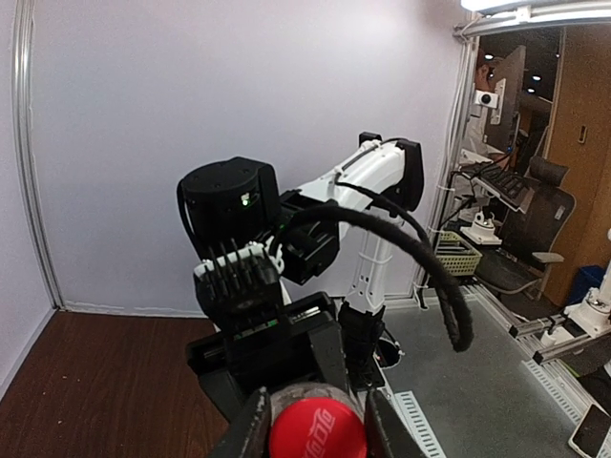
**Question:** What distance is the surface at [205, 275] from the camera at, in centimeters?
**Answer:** The surface at [205, 275] sits about 13.1 centimetres away.

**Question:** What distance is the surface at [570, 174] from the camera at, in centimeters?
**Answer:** The surface at [570, 174] sits about 200.2 centimetres away.

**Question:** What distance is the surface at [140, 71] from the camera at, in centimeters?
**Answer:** The surface at [140, 71] sits about 53.2 centimetres away.

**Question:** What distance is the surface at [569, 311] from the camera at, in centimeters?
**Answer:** The surface at [569, 311] sits about 78.2 centimetres away.

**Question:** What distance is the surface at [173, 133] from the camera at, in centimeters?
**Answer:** The surface at [173, 133] sits about 59.9 centimetres away.

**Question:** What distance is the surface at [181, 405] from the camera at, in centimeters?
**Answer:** The surface at [181, 405] sits about 49.1 centimetres away.

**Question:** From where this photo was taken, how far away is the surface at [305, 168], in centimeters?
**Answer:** Somewhere near 68.5 centimetres.

